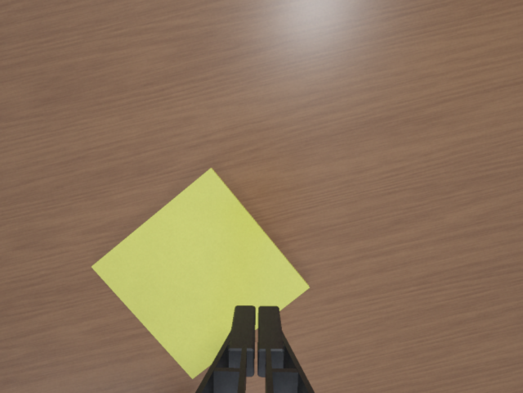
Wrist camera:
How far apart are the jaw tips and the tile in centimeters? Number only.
8.0
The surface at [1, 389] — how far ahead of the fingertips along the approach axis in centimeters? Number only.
7.2
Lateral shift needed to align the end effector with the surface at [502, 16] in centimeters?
right: 14.2
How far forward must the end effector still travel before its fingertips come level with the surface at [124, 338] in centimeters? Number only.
7.4
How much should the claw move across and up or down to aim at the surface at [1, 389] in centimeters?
left: 16.5, then down: 8.7
